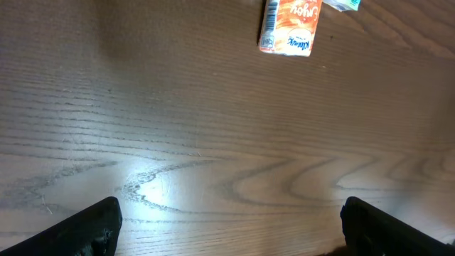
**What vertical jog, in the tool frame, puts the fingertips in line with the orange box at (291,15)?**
2.9 in up

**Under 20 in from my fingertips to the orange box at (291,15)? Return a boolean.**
true

